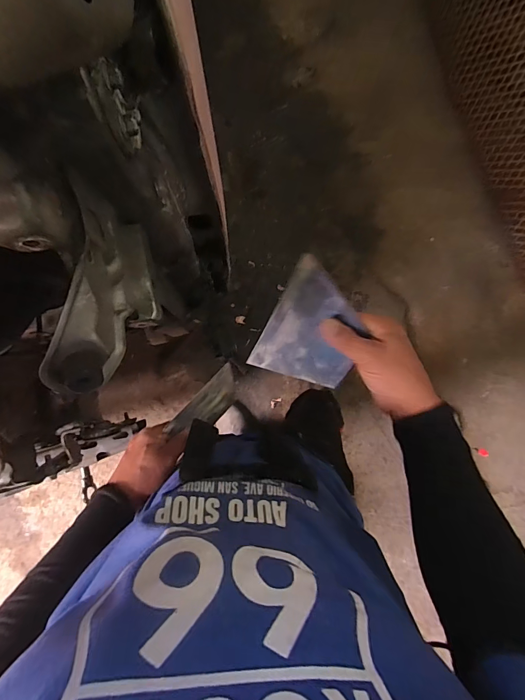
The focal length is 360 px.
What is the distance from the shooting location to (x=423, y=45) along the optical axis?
54.73 inches

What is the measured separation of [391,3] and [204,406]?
5.581ft

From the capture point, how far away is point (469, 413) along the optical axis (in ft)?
4.293

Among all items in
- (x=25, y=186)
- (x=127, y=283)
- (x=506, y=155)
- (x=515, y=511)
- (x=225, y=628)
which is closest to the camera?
(x=25, y=186)

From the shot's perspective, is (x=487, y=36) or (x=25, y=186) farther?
(x=487, y=36)

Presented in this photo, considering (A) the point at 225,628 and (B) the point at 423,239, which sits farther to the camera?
(B) the point at 423,239

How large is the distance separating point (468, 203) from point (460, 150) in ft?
0.687

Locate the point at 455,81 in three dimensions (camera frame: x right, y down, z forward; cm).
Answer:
(73.5, -102.0, 138.4)

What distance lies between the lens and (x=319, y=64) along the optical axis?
142.8 cm

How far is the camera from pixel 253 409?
4.214 feet

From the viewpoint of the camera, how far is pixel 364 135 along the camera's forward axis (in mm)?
1439

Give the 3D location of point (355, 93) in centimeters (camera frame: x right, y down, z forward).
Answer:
(36.8, -101.2, 143.4)

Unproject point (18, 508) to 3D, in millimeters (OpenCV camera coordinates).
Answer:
(-823, 534, 1226)

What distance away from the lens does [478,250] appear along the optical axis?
1364mm

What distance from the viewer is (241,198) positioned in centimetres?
130.6

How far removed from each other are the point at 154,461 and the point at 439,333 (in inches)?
47.97

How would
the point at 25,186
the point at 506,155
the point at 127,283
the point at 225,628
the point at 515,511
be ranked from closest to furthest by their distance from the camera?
the point at 25,186, the point at 225,628, the point at 127,283, the point at 515,511, the point at 506,155

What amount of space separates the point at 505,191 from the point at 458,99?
1.325 ft

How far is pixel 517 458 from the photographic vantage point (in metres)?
1.285

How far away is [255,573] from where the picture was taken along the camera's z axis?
22.2cm

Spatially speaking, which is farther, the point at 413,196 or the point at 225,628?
the point at 413,196

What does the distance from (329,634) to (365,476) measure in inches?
46.13

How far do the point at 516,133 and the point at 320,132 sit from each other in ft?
2.262
